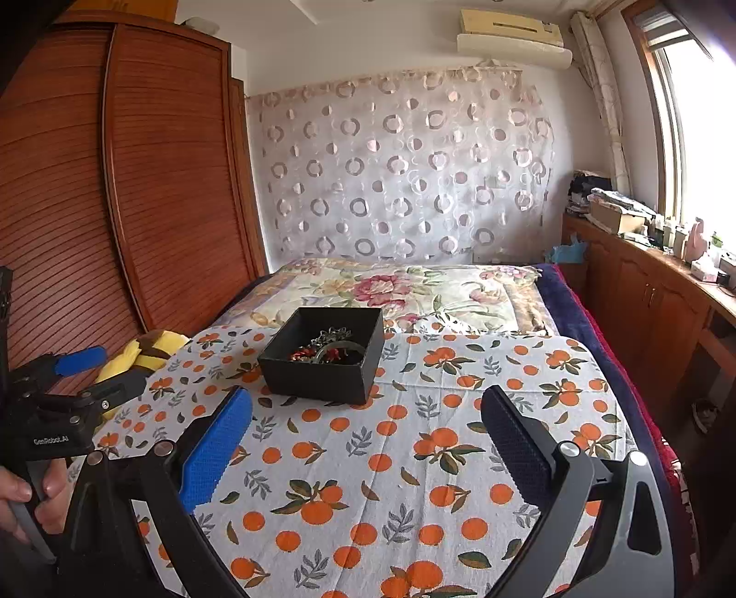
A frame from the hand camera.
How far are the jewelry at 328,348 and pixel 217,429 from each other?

27.5 centimeters

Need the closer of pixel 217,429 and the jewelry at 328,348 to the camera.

pixel 217,429

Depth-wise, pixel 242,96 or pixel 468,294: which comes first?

pixel 468,294

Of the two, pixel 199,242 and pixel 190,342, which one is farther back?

pixel 199,242

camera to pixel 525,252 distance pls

192.2 centimeters

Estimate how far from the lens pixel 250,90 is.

175.5 centimeters

